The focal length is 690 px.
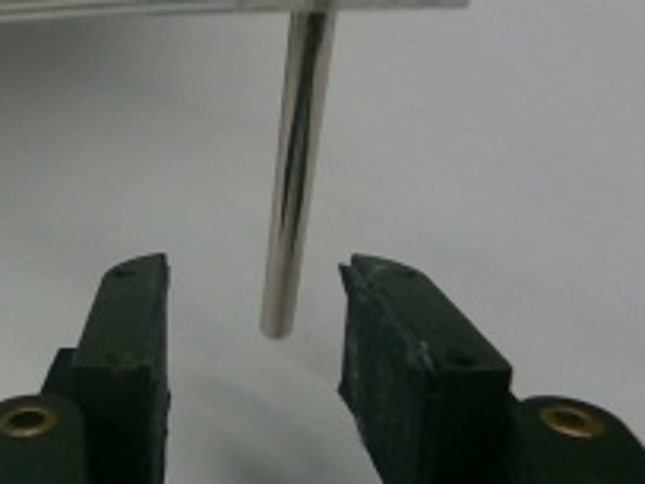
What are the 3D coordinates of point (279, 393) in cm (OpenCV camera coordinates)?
(-0.9, 3.1, 14.0)

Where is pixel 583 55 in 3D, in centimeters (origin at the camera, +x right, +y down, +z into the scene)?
(7.4, -5.4, 21.8)

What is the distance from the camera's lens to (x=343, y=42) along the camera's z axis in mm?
217

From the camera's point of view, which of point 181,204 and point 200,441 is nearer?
point 200,441

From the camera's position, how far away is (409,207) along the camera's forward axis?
0.577 feet

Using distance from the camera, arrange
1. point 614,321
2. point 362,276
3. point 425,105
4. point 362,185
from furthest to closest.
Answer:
1. point 425,105
2. point 362,185
3. point 614,321
4. point 362,276

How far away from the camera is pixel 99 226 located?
16.4cm

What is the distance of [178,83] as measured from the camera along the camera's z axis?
20.1 cm

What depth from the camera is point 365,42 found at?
0.713ft

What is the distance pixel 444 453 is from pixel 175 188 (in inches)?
4.63

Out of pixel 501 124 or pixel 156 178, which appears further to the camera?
pixel 501 124

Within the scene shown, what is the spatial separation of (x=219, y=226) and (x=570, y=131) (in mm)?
97

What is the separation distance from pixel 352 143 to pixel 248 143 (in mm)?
28

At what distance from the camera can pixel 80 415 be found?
2.52 inches

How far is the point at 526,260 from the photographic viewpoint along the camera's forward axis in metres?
0.167

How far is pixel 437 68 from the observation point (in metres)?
0.211

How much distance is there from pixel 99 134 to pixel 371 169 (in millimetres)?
75

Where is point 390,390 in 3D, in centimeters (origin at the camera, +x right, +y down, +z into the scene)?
(0.8, 1.8, 8.3)

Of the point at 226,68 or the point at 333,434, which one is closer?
the point at 333,434

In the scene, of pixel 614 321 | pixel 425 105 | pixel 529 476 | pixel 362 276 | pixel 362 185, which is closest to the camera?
pixel 529 476

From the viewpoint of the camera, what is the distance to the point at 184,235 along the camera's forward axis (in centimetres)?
16.5

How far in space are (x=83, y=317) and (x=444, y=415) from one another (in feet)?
0.325

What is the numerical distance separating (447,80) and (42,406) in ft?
0.553
